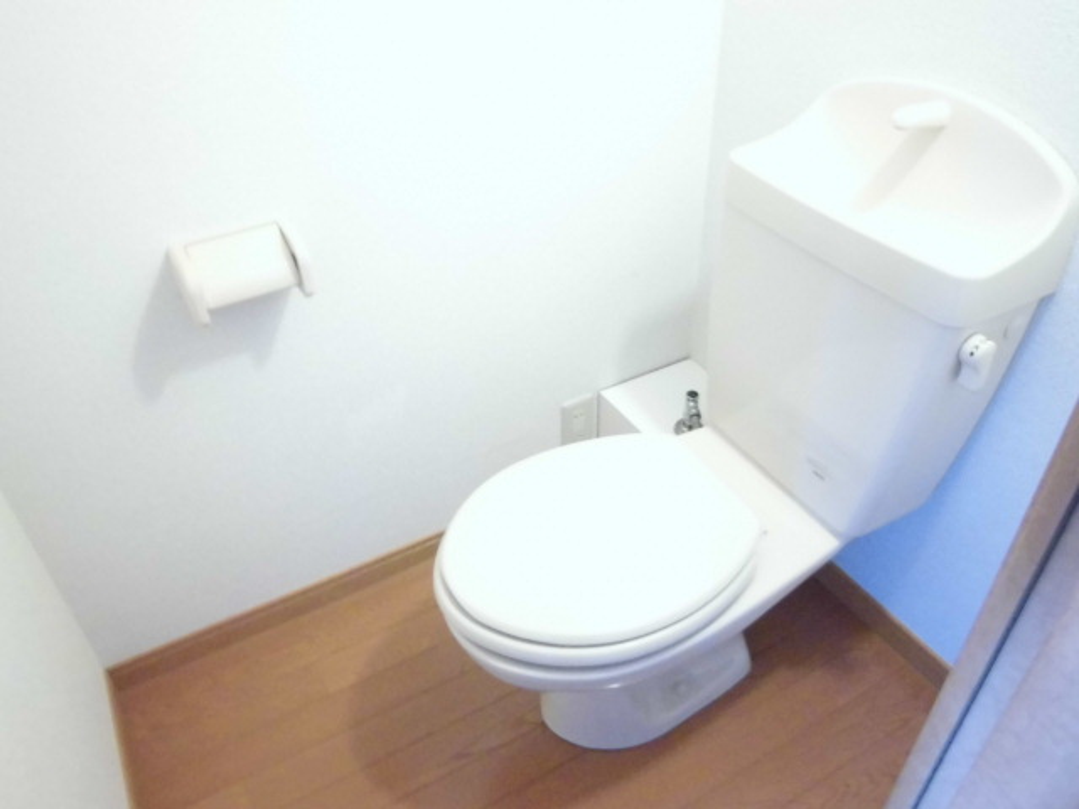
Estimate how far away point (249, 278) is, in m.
1.01
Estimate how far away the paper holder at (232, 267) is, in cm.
105.2
